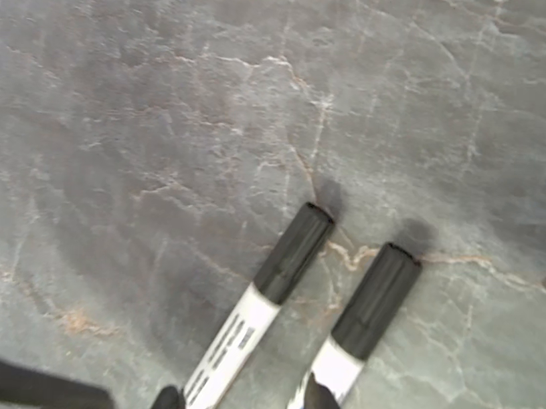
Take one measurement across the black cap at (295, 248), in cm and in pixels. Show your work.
Real size: about 3.5 cm
Endpoints: (264, 295), (323, 210)
Apparent size = sqrt((323 - 264)^2 + (295 - 210)^2) = 103 px
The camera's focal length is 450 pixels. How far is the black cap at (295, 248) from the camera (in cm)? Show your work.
Depth = focal length * real size / apparent size = 450 * 3.5 / 103 = 15.3 cm
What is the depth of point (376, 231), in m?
0.151
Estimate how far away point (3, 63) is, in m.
0.292
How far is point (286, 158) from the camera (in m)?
0.172
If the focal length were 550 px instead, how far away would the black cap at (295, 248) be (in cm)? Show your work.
Depth = focal length * real size / apparent size = 550 * 3.5 / 103 = 18.7 cm
